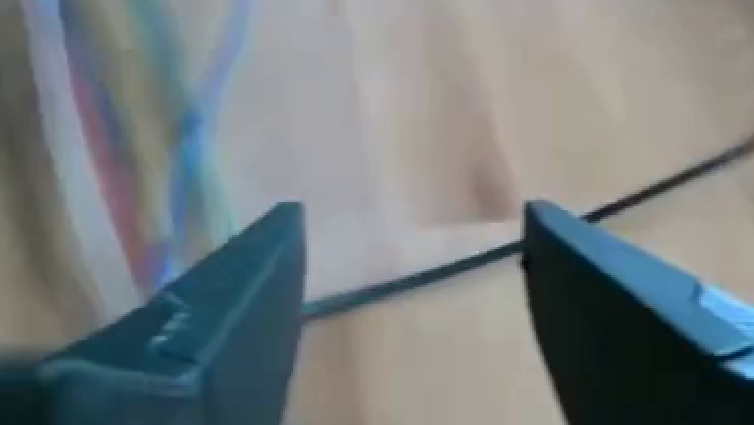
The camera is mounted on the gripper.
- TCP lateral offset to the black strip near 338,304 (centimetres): left: 1.5
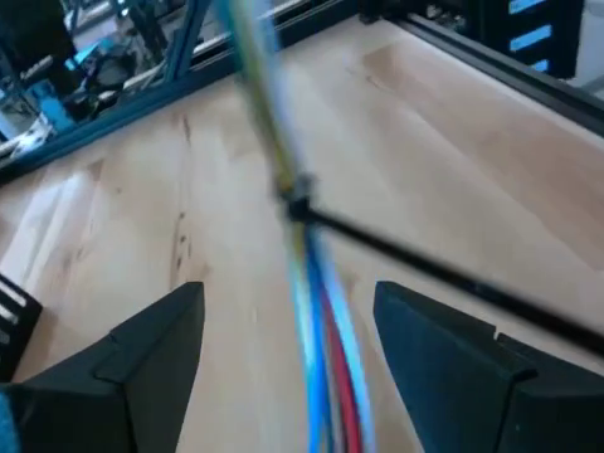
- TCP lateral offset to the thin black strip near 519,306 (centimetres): right: 9.0
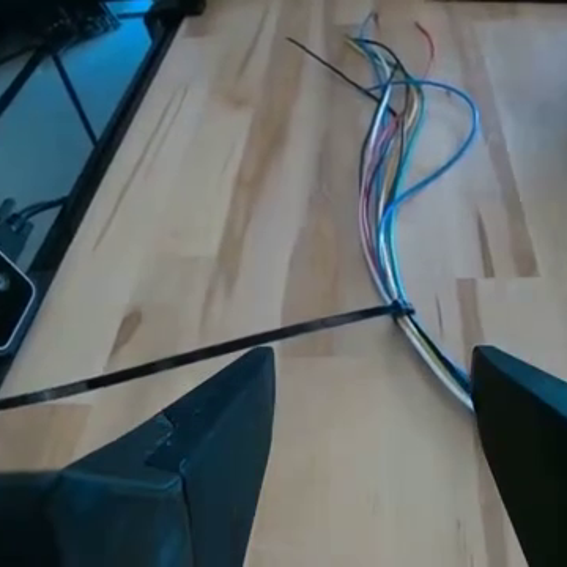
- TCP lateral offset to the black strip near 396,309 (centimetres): right: 2.3
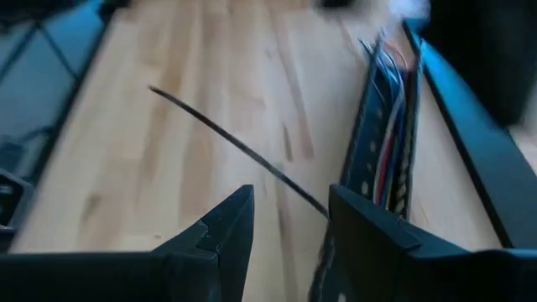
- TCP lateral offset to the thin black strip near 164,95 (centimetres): left: 13.9
